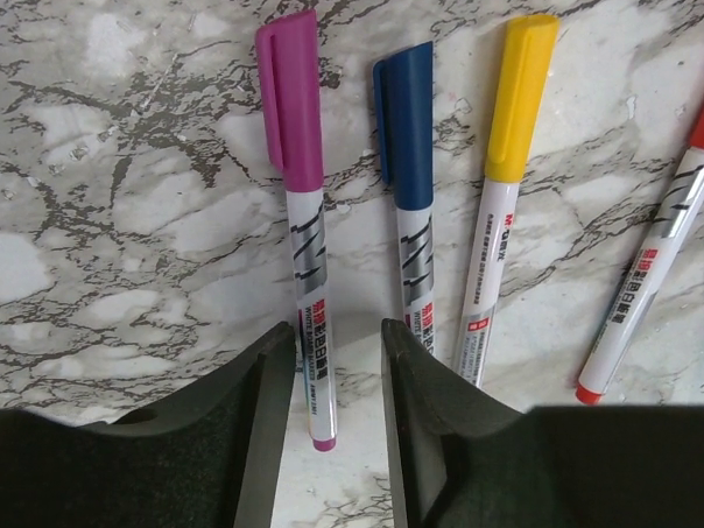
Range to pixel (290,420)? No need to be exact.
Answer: roughly 170 mm
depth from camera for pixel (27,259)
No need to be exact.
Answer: roughly 128 mm
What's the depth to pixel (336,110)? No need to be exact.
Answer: roughly 122 mm
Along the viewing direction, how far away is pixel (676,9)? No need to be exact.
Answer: roughly 122 mm
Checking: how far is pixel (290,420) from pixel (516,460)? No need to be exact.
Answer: roughly 141 mm
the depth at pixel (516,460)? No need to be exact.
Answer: roughly 40 mm
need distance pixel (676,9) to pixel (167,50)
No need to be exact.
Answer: roughly 134 mm
